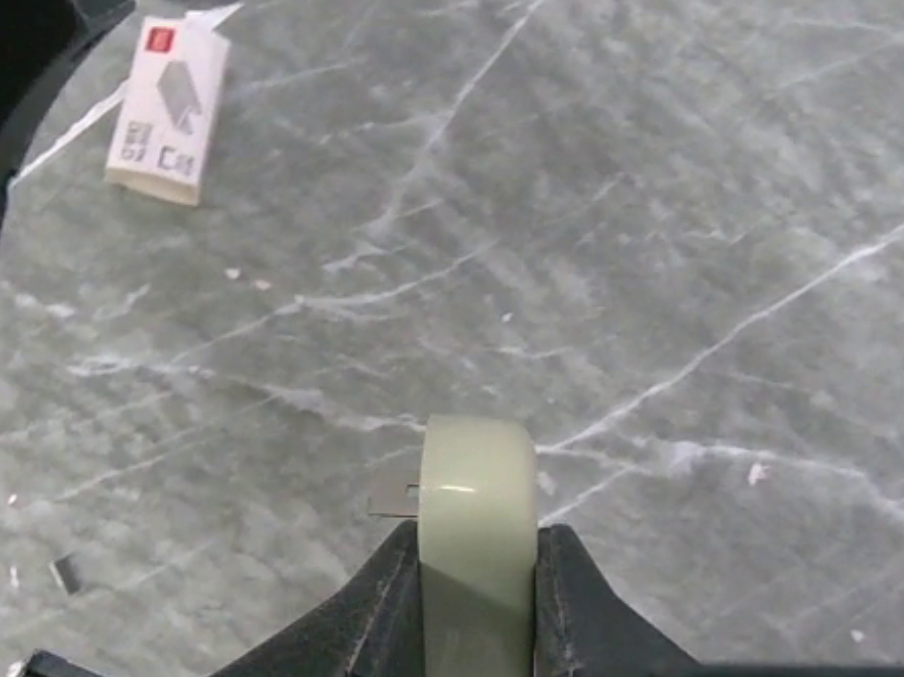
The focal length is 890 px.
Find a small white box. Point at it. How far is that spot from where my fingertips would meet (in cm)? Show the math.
Where the fingertips would meet: pixel (488, 543), depth ~ 14.9 cm
Small white box: pixel (160, 144), depth ~ 28.3 cm
Ahead = object depth - fingertip depth = 28.3 - 14.9 = 13.4 cm
Right of the fingertips ~ -11.1 cm
Down from the fingertips ~ -11.1 cm
Distance = sqrt(ahead**2 + right**2 + down**2) = sqrt(13.4**2 + (-11.1)**2 + (-11.1)**2) = 20.6 cm
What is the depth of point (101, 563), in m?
0.28
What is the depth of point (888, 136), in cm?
38.3
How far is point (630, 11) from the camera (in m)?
0.36
